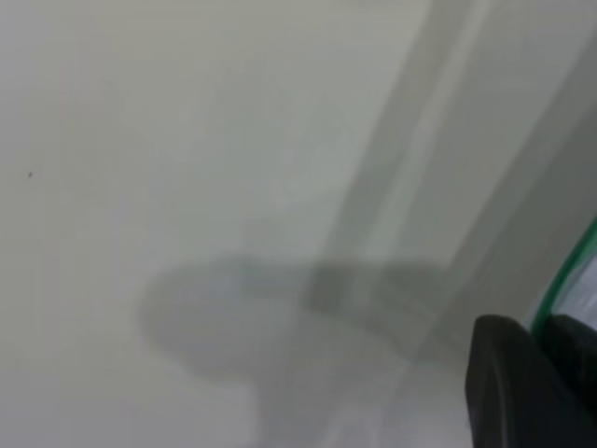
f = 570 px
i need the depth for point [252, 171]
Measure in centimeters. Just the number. 16.9
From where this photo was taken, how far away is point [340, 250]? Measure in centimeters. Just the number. 17.0
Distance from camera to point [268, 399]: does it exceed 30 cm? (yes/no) No
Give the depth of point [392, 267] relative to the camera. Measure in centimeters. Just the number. 17.0
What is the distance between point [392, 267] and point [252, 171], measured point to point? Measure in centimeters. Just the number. 5.0
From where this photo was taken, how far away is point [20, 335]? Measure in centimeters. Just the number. 16.7
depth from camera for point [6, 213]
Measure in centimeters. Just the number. 16.7
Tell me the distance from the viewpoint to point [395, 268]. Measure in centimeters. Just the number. 17.0
